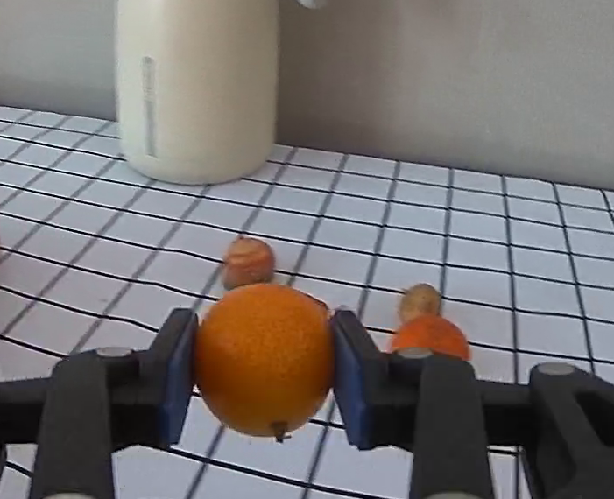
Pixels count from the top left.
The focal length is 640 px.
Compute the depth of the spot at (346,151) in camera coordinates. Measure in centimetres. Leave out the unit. 63.7
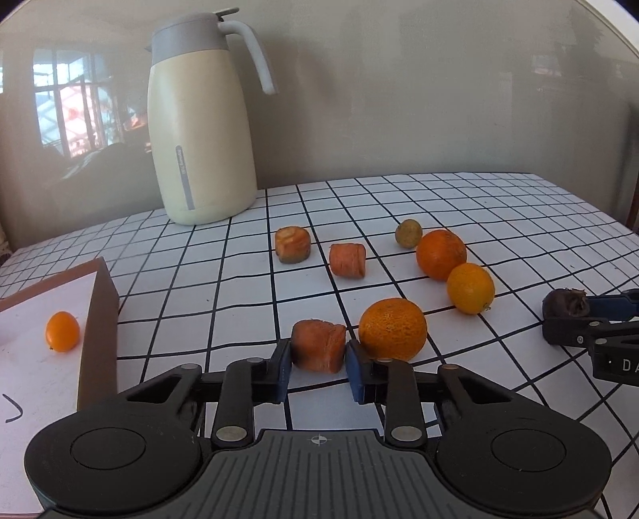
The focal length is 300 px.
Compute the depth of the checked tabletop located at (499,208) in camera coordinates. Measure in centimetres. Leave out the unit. 36.2
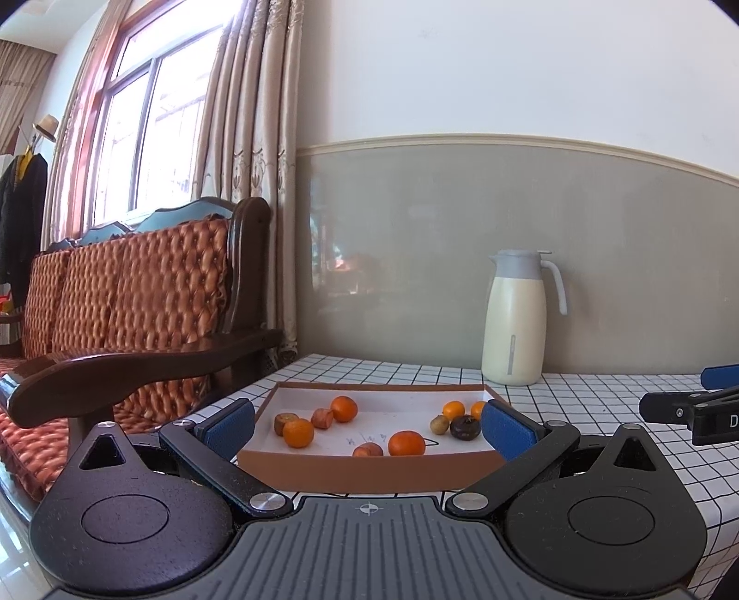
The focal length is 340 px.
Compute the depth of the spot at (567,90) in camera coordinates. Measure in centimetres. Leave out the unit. 67.1
